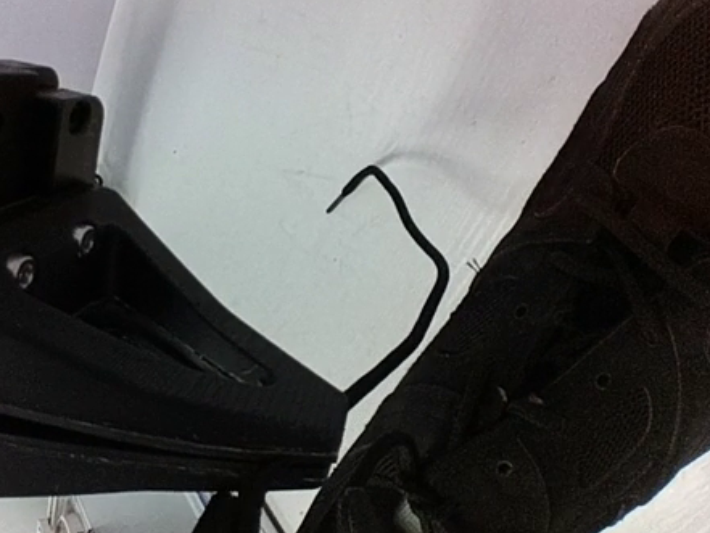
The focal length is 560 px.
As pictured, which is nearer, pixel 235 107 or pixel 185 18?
pixel 235 107

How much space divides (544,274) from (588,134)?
0.040 m

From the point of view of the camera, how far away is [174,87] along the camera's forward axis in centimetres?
40.6

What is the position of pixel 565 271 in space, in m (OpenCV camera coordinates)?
(0.051, 0.002, 0.128)

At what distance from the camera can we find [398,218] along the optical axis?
0.867 feet

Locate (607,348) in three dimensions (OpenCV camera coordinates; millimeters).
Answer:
(59, 19, 119)

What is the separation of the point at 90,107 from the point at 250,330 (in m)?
0.061

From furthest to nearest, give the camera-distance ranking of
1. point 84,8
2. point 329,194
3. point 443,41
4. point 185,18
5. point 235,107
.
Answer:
point 84,8 > point 185,18 > point 235,107 > point 329,194 > point 443,41

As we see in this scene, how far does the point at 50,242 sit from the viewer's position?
0.305 feet

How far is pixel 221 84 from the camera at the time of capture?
1.182ft

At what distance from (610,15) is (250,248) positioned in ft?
0.838

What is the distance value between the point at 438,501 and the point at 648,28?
0.131 metres

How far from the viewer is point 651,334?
11.5 centimetres

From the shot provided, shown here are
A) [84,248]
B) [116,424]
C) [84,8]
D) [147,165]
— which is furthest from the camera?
[84,8]

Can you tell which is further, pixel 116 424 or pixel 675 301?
pixel 675 301

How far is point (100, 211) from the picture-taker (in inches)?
4.28

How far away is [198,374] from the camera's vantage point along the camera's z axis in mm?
87

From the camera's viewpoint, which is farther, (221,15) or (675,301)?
(221,15)

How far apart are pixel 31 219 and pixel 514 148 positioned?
18.2 centimetres

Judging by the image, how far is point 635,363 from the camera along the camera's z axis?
118 millimetres

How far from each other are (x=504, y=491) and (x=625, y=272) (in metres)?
0.059

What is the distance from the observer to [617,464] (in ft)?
0.418

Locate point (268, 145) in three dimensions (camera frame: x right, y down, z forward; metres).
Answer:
(-0.053, -0.074, 0.329)
